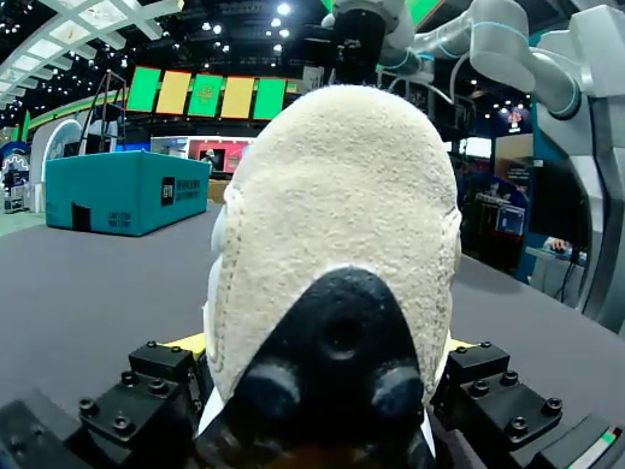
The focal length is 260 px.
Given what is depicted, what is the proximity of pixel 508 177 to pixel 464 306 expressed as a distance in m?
4.682

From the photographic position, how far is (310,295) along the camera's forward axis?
0.052m

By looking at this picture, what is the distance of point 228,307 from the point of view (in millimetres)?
55

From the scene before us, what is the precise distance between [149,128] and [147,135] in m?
0.164

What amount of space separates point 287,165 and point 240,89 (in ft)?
18.029

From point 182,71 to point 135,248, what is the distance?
230.53 inches

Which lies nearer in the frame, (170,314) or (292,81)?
(170,314)

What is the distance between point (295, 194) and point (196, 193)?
628 mm

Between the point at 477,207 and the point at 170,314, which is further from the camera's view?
the point at 477,207

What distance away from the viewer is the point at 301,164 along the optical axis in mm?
59

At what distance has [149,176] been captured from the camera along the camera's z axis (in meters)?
0.361

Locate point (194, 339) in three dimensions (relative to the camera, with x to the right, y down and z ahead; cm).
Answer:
(-4.6, 4.0, 8.5)

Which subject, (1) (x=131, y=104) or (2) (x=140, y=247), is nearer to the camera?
(2) (x=140, y=247)

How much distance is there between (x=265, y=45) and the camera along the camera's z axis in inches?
167.59

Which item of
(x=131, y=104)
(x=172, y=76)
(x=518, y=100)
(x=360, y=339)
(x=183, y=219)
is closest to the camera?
(x=360, y=339)

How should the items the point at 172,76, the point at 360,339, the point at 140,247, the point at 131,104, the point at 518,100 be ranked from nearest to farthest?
the point at 360,339 → the point at 140,247 → the point at 518,100 → the point at 131,104 → the point at 172,76

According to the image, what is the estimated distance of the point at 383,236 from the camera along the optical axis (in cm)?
5.5

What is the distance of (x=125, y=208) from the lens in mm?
336

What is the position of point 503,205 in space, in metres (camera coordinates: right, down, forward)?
(3.295, -0.545, 3.492)

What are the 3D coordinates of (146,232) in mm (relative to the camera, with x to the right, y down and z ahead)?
(-288, -5, 374)

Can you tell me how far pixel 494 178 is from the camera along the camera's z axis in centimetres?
369.3

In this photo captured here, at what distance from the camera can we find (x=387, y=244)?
2.17 inches

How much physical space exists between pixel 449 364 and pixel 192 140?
18.108 ft
